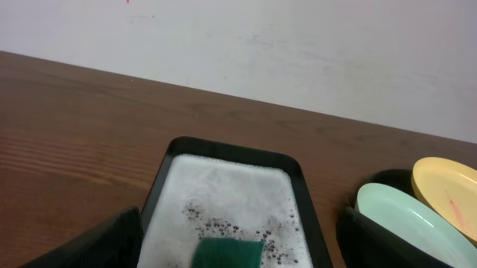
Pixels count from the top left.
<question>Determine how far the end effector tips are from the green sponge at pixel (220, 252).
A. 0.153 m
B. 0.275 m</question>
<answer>A</answer>
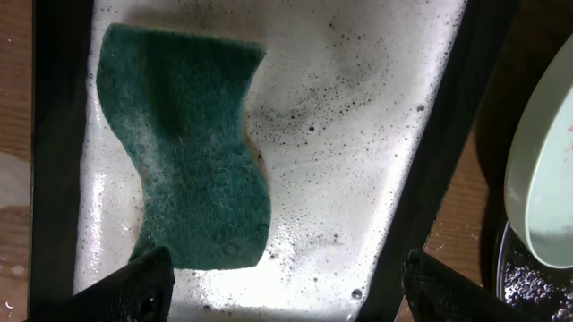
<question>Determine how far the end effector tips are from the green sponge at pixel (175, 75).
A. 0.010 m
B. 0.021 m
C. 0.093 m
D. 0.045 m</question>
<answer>C</answer>
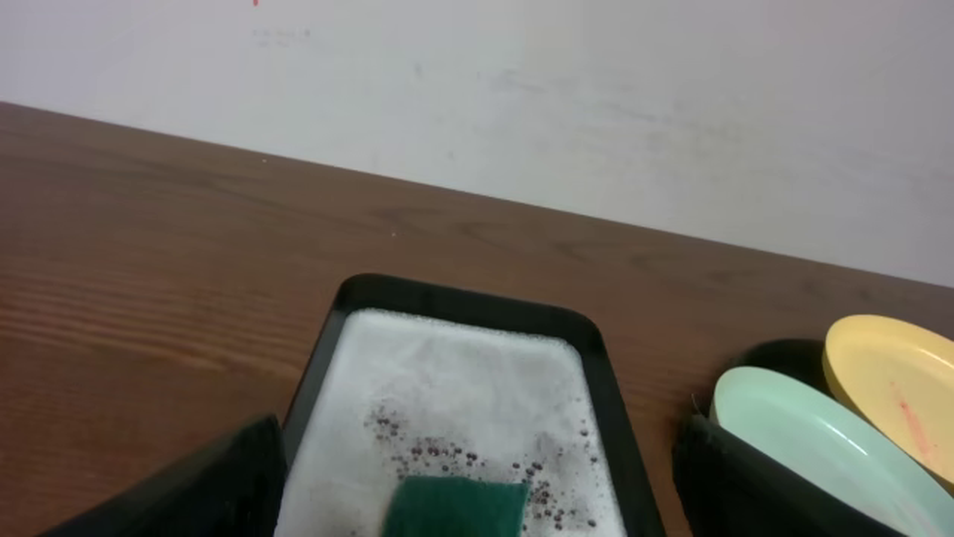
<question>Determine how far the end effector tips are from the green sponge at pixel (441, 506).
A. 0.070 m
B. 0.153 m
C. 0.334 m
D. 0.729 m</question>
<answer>B</answer>
